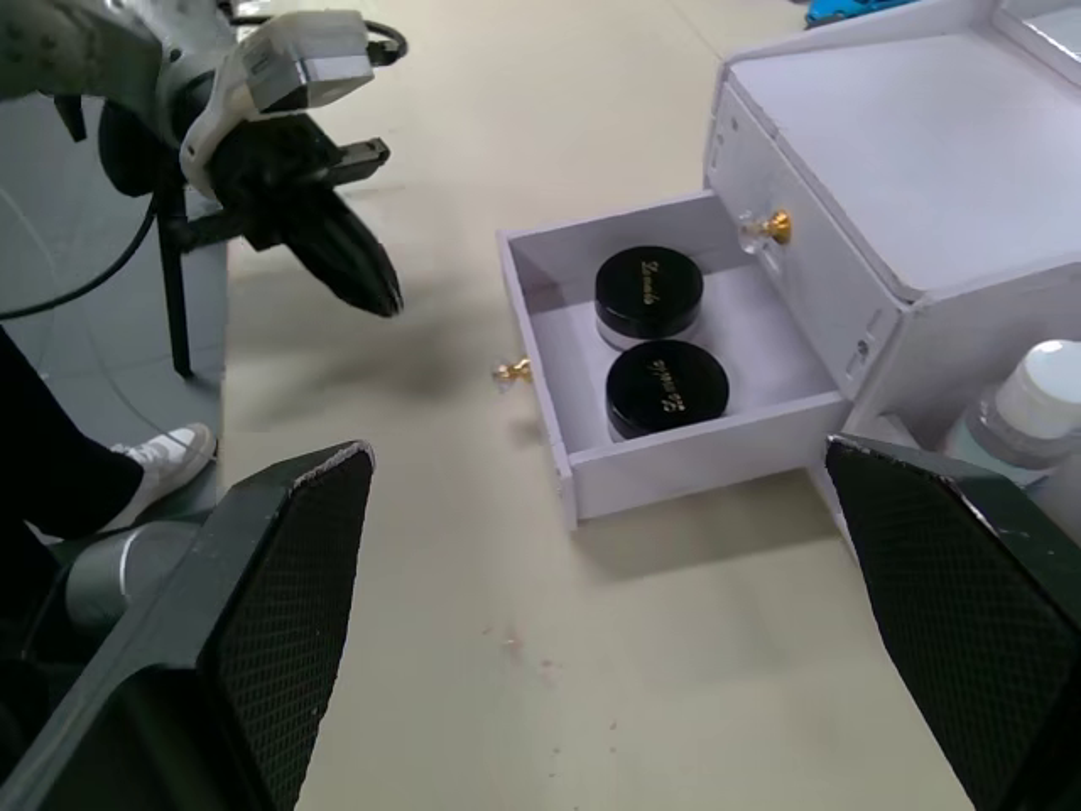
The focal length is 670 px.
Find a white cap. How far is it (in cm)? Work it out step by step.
Location: (1037, 401)
Edges: (1037, 345), (1037, 438)
Apparent span = 438 - 345 = 93 px
Physical span: about 2.8 cm
Depth = focal length * physical span / apparent span = 670 * 2.8 / 93 = 20.2 cm
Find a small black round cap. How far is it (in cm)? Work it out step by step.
Location: (666, 384)
Edges: (607, 397), (724, 370)
Apparent span = sqrt((724 - 607)^2 + (397 - 370)^2) = 120 px
Physical span: about 5.2 cm
Depth = focal length * physical span / apparent span = 670 * 5.2 / 120 = 29.0 cm
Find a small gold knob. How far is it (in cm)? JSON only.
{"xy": [509, 372], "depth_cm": 31.0}
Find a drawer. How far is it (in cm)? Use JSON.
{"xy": [620, 480], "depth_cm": 26.7}
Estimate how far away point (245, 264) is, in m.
0.411
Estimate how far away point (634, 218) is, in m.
0.333
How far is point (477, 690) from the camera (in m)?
0.258
